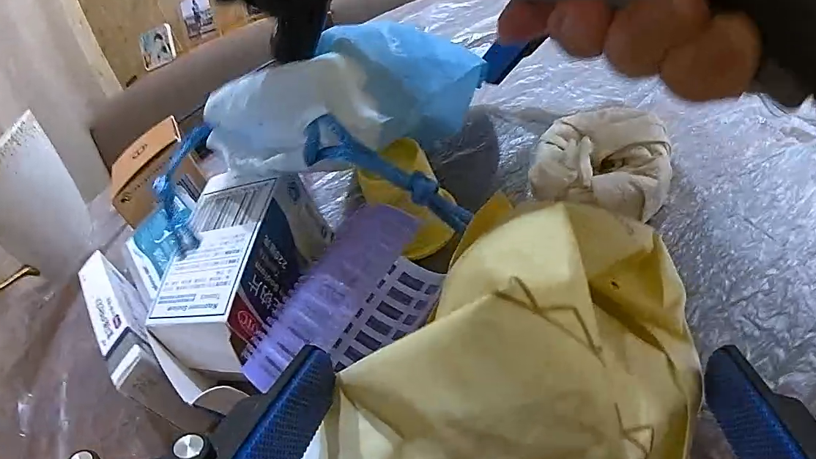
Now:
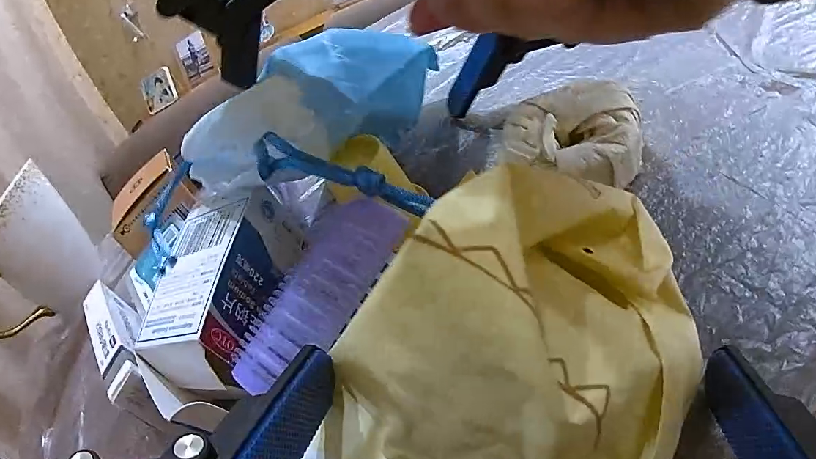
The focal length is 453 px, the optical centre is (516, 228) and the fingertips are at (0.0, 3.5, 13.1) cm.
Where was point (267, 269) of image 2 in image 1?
[291, 253]
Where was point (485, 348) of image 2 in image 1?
[560, 394]
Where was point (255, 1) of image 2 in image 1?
out of view
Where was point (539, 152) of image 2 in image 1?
[576, 176]
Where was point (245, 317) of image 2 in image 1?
[269, 300]
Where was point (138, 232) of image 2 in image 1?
[139, 200]
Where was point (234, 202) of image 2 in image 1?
[260, 181]
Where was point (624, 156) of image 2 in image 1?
[655, 190]
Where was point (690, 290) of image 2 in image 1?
[705, 325]
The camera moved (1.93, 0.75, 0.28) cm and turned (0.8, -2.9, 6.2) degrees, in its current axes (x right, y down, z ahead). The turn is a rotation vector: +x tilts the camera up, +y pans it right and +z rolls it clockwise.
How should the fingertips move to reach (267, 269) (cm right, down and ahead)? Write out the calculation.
In image 1: (291, 253)
Lens distortion: too large to triangulate
Depth by eye: about 15.2 cm
Right of the camera: about -9.4 cm
Down from the camera: about 1.6 cm
From the fingertips = (right, down, depth) - fingertips = (-9.4, 1.6, 15.2) - (0.0, 3.5, 13.1) = (-9.4, -1.9, 2.1) cm
If I closed now, would that point be between the fingertips? no
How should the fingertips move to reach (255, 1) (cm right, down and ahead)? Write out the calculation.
In image 1: out of view, so can't triangulate
Depth by eye: about 12.4 cm
Right of the camera: about -9.1 cm
Down from the camera: about -7.9 cm
From the fingertips = (right, down, depth) - fingertips = (-9.1, -7.9, 12.4) - (0.0, 3.5, 13.1) = (-9.1, -11.4, -0.7) cm
If I closed now, would that point be between the fingertips? no
